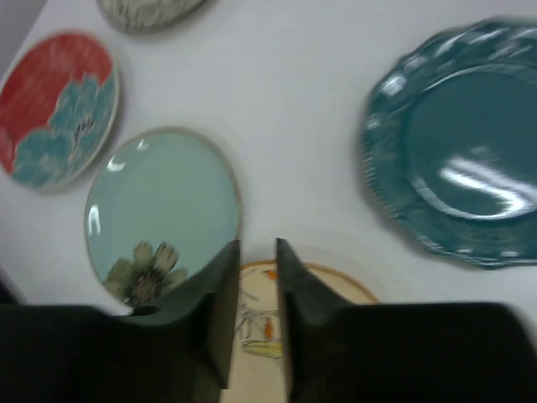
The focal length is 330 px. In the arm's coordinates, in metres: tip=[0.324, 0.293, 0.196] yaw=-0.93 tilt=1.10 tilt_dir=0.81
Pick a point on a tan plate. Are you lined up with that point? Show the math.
Tan plate: pixel (256, 375)
Going straight down, the gripper lands at: (321, 257)
Error right in the image ≈ -0.063 m
Error up in the image ≈ -0.105 m
Image right, in the arm's axes = (cos(yaw), sin(yaw)) = (cos(-0.93), sin(-0.93)) = (0.598, -0.802)
Image up, in the arm's axes = (-sin(yaw), cos(yaw)) = (0.802, 0.598)
Move = error right · image right + error up · image up = -0.063 · (0.598, -0.802) + (-0.105) · (0.802, 0.598) = (-0.122, -0.012) m
Target = tip + move = (0.324, 0.293) + (-0.122, -0.012) = (0.202, 0.281) m
Distance to move = √((-0.122)² + (-0.012)²) = 0.123 m
Lined up (within 0.02 m)? 0.123 ≥ 0.02, so no
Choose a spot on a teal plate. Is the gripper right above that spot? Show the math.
Teal plate: pixel (163, 207)
Going straight down, the gripper lands at: (321, 257)
Error right in the image ≈ -0.168 m
Error up in the image ≈ 0.056 m
Image right, in the arm's axes = (cos(yaw), sin(yaw)) = (cos(-0.93), sin(-0.93)) = (0.598, -0.802)
Image up, in the arm's axes = (-sin(yaw), cos(yaw)) = (0.802, 0.598)
Move = error right · image right + error up · image up = -0.168 · (0.598, -0.802) + 0.056 · (0.802, 0.598) = (-0.056, 0.168) m
Target = tip + move = (0.324, 0.293) + (-0.056, 0.168) = (0.268, 0.461) m
Distance to move = √((-0.056)² + 0.168²) = 0.177 m
Lined up (within 0.02 m)? 0.177 ≥ 0.02, so no
